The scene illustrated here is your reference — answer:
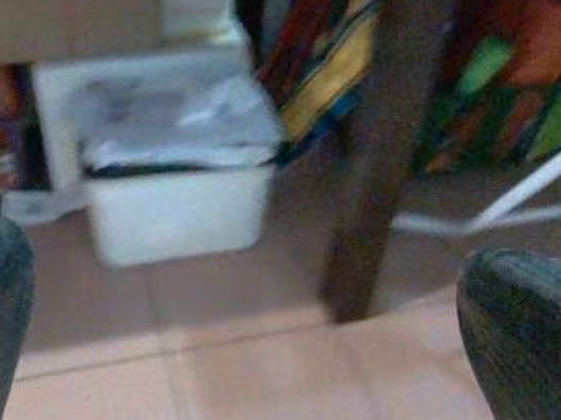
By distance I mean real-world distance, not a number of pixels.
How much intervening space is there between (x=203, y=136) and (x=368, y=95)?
0.271 m

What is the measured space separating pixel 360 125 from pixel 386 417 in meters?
0.415

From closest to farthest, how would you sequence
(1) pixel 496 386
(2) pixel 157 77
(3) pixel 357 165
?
1. (1) pixel 496 386
2. (3) pixel 357 165
3. (2) pixel 157 77

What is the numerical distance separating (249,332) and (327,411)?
0.570ft

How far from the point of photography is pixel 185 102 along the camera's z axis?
1043 mm

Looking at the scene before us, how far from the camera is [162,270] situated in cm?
112.9

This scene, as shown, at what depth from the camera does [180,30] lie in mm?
1170

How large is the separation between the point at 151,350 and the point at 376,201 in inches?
15.93

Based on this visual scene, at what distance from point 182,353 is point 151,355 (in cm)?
4.7

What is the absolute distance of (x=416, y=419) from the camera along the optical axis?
3.163 ft

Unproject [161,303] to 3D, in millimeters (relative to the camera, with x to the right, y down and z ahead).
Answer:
(-195, 152, 1072)

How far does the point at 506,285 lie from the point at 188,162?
91.3 centimetres

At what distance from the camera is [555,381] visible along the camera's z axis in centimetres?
8.1

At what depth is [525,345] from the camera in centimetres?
8.7

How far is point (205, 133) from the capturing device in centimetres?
100.4

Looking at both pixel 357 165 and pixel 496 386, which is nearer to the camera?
pixel 496 386

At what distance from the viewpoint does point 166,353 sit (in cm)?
99.9

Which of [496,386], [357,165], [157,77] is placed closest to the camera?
[496,386]

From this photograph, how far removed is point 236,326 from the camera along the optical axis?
1.052 m

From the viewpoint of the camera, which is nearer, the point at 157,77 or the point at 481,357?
the point at 481,357

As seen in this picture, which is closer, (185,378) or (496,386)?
(496,386)

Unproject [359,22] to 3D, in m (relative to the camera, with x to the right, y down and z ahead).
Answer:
(0.116, -0.283, 1.023)

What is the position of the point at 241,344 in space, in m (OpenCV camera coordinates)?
(-0.062, 0.207, 1.028)
